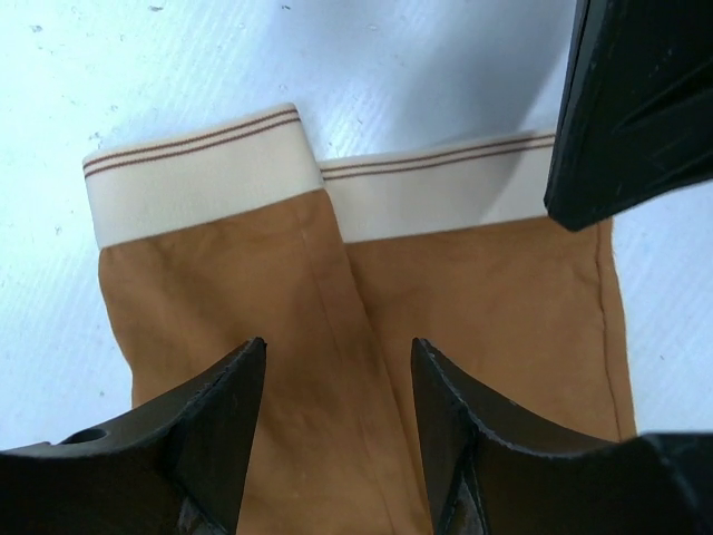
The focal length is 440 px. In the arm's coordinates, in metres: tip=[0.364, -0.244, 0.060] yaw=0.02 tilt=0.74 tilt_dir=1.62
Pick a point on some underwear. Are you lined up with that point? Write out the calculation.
Underwear: pixel (234, 239)
Spot straight below the gripper: (345, 321)
Offset right in the image ≈ -0.045 m
Offset up in the image ≈ 0.034 m
Image right, in the arm's axes = (cos(yaw), sin(yaw)) = (cos(0.02), sin(0.02)) = (1.000, 0.020)
Image up, in the arm's axes = (-sin(yaw), cos(yaw)) = (-0.020, 1.000)
Move = offset right * image right + offset up * image up = -0.045 * (1.000, 0.020) + 0.034 * (-0.020, 1.000) = (-0.046, 0.033) m
New position = tip + move = (0.364, -0.244) + (-0.046, 0.033) = (0.318, -0.211) m
Distance to move = sqrt((-0.046)^2 + 0.033^2) = 0.057 m
Lined up (within 0.02 m)? 0.057 >= 0.02, so no
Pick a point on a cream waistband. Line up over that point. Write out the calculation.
Cream waistband: pixel (248, 164)
Spot straight below the gripper: (345, 321)
Offset right in the image ≈ -0.040 m
Offset up in the image ≈ 0.065 m
Image right, in the arm's axes = (cos(yaw), sin(yaw)) = (cos(0.02), sin(0.02)) = (1.000, 0.020)
Image up, in the arm's axes = (-sin(yaw), cos(yaw)) = (-0.020, 1.000)
Move = offset right * image right + offset up * image up = -0.040 * (1.000, 0.020) + 0.065 * (-0.020, 1.000) = (-0.041, 0.064) m
New position = tip + move = (0.364, -0.244) + (-0.041, 0.064) = (0.323, -0.180) m
Distance to move = sqrt((-0.041)^2 + 0.064^2) = 0.076 m
Lined up already (within 0.02 m)? 0.076 >= 0.02, so no
